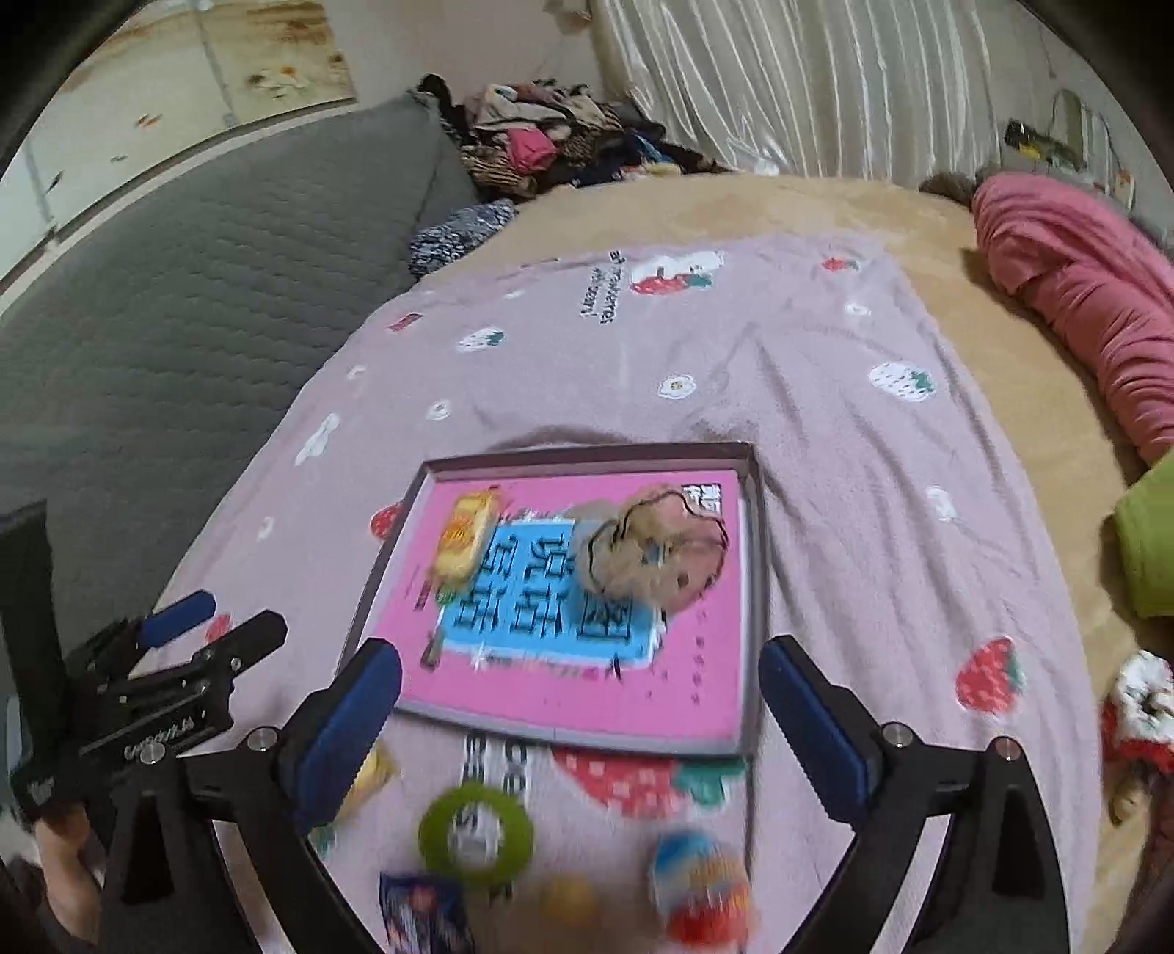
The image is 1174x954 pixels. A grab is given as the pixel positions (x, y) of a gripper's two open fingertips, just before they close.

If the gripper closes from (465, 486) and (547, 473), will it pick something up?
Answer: No

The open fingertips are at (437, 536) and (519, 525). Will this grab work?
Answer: Yes

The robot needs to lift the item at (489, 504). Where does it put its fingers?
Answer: [[436, 539], [511, 550]]

